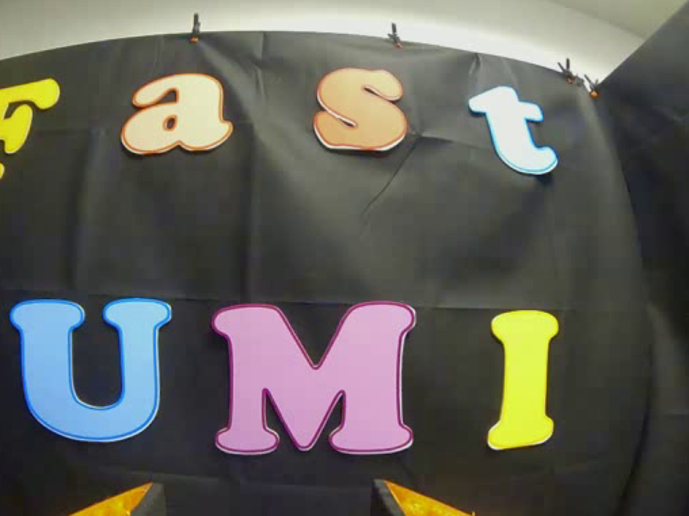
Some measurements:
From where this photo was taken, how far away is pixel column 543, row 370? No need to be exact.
approx. 810 mm
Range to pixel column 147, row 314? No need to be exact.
approx. 739 mm
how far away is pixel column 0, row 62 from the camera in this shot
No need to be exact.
approx. 754 mm
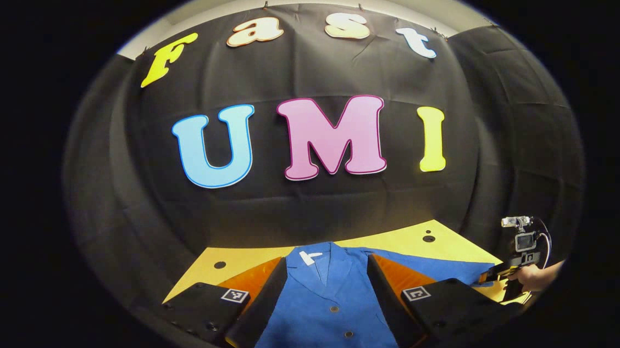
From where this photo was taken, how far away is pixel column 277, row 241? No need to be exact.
approx. 652 mm
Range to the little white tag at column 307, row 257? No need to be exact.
approx. 547 mm
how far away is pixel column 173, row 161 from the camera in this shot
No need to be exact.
approx. 538 mm
